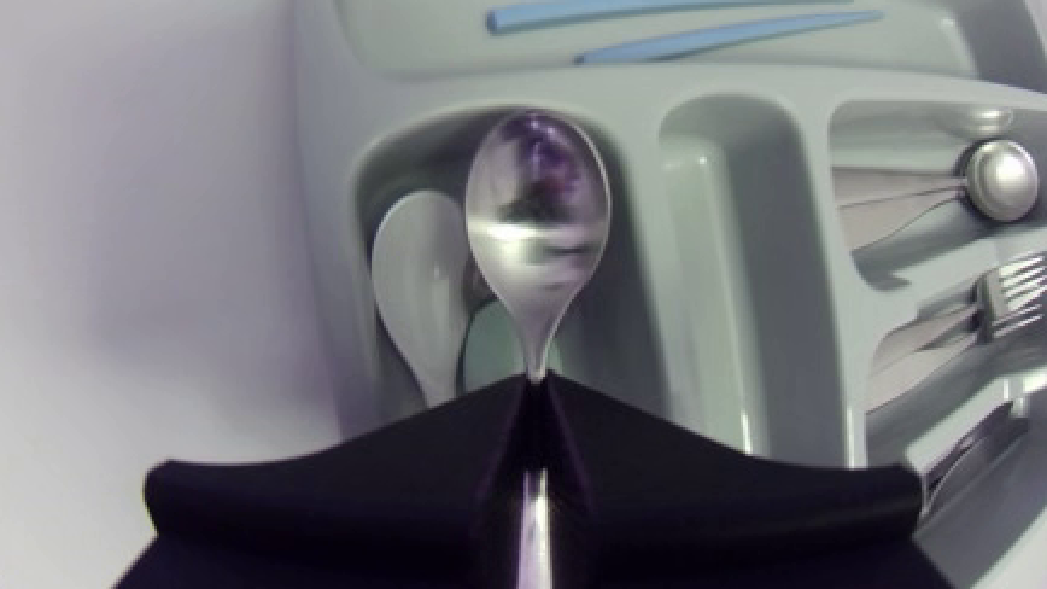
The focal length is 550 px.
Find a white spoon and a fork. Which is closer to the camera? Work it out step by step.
White spoon: at (416, 283), depth ≈ 12.3 cm
Fork: at (1012, 288), depth ≈ 20.3 cm
Depths: 12.3 < 20.3
Closer to the camera: white spoon
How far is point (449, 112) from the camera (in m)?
0.11
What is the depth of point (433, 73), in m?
0.14
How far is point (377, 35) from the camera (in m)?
0.14
